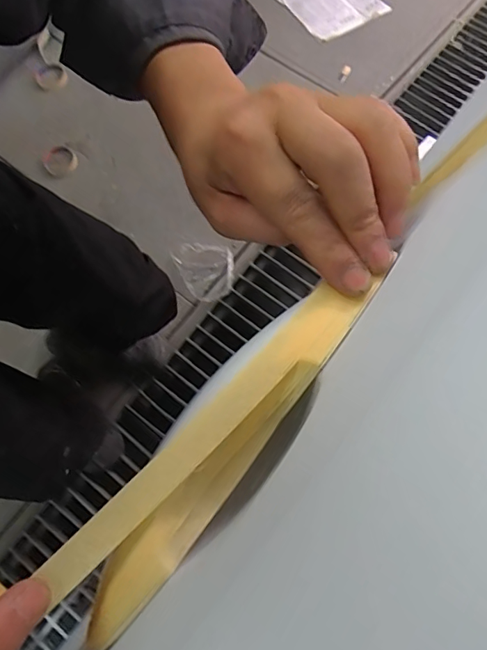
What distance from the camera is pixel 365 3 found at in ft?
5.17

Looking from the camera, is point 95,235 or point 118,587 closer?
point 118,587

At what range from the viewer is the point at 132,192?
1262 mm

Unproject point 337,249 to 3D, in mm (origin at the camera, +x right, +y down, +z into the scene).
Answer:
(41, -33, 204)

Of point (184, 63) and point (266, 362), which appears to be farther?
point (184, 63)

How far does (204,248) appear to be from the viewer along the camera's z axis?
115.6cm

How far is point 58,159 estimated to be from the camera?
1268 mm

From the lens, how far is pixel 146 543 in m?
0.19

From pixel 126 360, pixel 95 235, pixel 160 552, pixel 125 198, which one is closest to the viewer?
pixel 160 552

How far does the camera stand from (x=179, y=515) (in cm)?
19.7

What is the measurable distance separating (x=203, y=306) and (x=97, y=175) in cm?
48.8

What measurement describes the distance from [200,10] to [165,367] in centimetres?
86.4

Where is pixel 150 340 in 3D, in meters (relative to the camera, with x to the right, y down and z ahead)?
(-0.211, 0.036, 1.059)

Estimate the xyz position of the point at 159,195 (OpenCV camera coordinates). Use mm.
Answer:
(-225, -348, 1250)

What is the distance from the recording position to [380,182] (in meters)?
0.20

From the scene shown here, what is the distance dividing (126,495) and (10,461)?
1.537 feet

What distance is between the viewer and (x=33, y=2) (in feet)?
0.98

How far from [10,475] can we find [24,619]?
0.48 meters

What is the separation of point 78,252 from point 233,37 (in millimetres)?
345

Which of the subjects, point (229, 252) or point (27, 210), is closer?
point (27, 210)

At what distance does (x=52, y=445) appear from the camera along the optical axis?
2.147 feet

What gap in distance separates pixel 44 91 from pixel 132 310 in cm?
104.9

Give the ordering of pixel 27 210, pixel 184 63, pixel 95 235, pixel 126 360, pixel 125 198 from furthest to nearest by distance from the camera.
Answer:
pixel 125 198
pixel 126 360
pixel 95 235
pixel 27 210
pixel 184 63
